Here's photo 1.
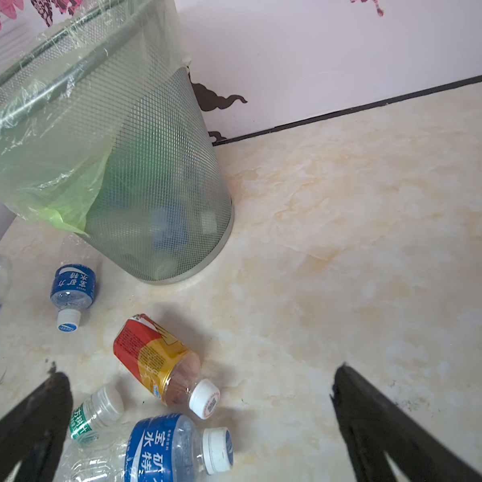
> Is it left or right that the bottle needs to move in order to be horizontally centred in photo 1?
Right.
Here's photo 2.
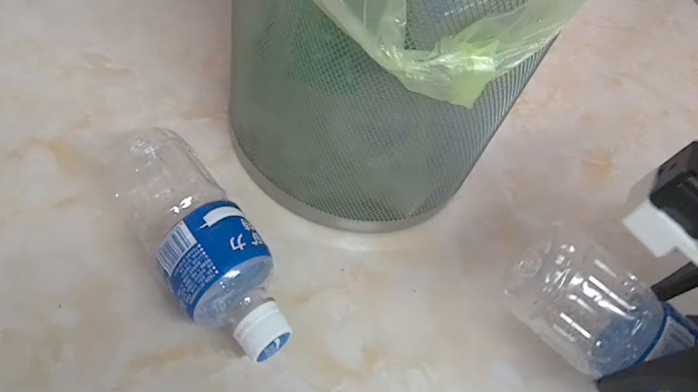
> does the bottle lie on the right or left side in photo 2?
Left.
